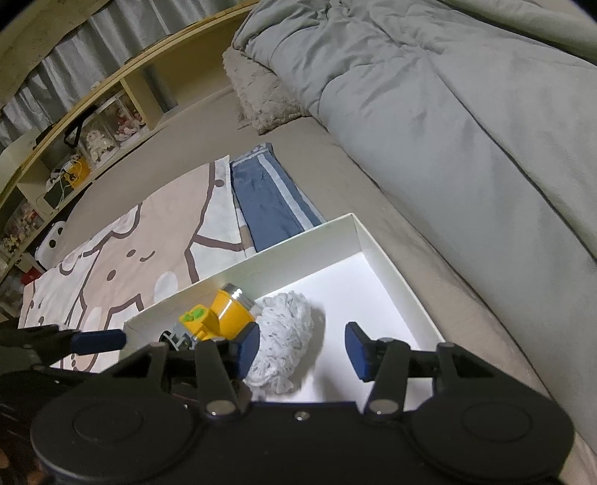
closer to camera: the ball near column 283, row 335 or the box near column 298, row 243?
ball
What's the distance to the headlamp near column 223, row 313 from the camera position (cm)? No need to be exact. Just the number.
22
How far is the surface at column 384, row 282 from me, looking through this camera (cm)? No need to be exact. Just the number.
23
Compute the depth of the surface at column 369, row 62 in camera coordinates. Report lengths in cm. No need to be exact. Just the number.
35
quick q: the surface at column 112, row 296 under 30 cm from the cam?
No.
